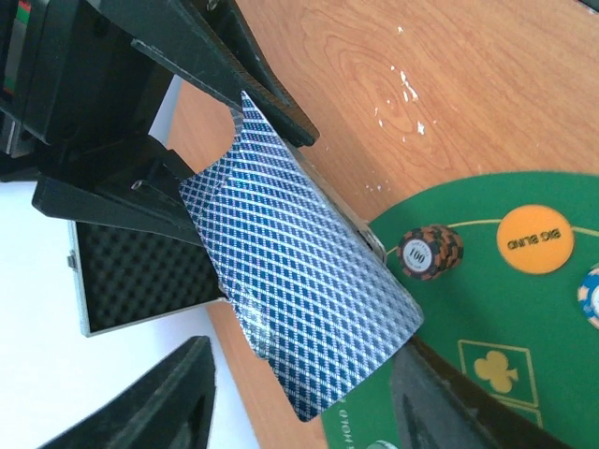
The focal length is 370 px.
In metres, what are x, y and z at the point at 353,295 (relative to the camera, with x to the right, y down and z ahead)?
(0.015, 0.018, 0.097)

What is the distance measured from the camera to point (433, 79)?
0.311 m

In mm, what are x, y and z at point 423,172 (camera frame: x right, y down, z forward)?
(114, -48, 328)

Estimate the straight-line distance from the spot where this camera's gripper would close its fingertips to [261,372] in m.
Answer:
0.551

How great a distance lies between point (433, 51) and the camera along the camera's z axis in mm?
309

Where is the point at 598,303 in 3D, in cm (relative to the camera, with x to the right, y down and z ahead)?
(17.9, 4.6, 21.5)

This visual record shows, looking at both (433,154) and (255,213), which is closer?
(255,213)

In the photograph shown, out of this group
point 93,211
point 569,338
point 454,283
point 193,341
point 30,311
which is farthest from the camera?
point 30,311

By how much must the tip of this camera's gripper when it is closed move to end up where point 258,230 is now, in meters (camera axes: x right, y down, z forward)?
(-0.014, -0.033, 0.024)

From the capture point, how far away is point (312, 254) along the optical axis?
0.106 metres

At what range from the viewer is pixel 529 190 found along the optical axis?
0.259 m

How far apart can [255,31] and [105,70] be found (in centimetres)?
44.8

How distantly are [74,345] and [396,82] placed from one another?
65.3cm

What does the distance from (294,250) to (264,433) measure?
2.014 feet

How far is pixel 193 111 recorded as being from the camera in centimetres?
71.2

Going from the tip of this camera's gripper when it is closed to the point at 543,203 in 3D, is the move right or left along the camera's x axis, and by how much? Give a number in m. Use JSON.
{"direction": "right", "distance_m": 0.171}

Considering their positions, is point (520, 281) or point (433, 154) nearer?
point (520, 281)

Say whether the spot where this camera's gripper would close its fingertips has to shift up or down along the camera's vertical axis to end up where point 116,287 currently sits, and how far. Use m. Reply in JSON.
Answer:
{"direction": "down", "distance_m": 0.052}

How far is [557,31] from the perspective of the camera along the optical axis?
23.9 cm

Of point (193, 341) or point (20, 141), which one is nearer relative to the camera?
point (193, 341)

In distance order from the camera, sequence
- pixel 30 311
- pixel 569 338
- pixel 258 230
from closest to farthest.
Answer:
pixel 258 230, pixel 569 338, pixel 30 311

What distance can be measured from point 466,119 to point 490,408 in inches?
11.02

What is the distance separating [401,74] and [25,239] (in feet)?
2.451

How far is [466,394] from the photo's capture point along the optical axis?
64mm

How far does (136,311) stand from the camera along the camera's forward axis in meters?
0.525

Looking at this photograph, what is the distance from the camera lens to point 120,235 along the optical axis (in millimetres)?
512
